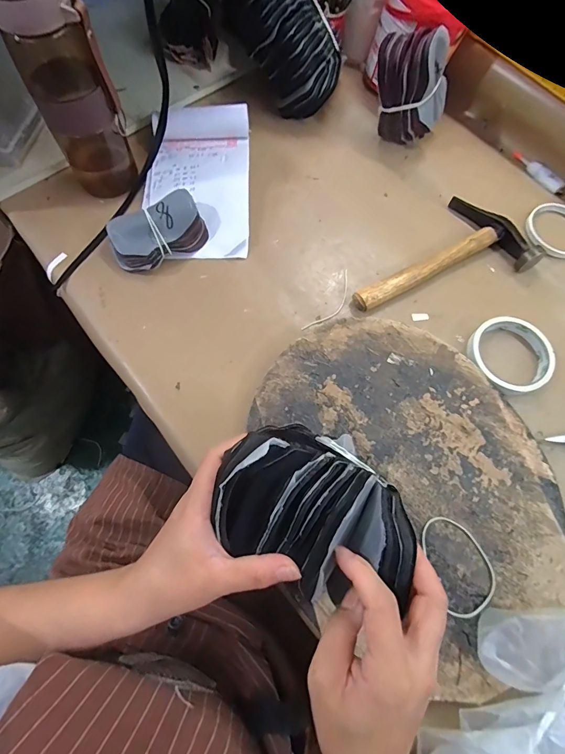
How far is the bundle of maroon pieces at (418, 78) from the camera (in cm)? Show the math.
Edge pixels: (414, 30), (414, 141)
True span ≈ 14.9 cm
Span in the image = 141 - 30 = 111 px
Focal length ≈ 370 px
Depth = focal length · true span / span in the image = 370 · 14.9 / 111 = 49.7 cm
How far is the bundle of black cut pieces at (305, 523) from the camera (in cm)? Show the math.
Edge pixels: (210, 520), (410, 520)
True span ≈ 13.7 cm
Span in the image = 410 - 210 = 200 px
Depth = focal length · true span / span in the image = 370 · 13.7 / 200 = 25.3 cm
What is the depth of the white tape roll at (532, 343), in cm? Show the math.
Edge pixels: (483, 322), (545, 385)
True span ≈ 10.1 cm
Span in the image = √((545 - 483)² + (385 - 322)²) = 88 px
Depth = focal length · true span / span in the image = 370 · 10.1 / 88 = 42.5 cm
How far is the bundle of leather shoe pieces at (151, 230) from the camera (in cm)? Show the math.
Edge pixels: (114, 255), (200, 215)
True span ≈ 11.5 cm
Span in the image = √((200 - 114)² + (255 - 215)²) = 95 px
Depth = focal length · true span / span in the image = 370 · 11.5 / 95 = 44.8 cm
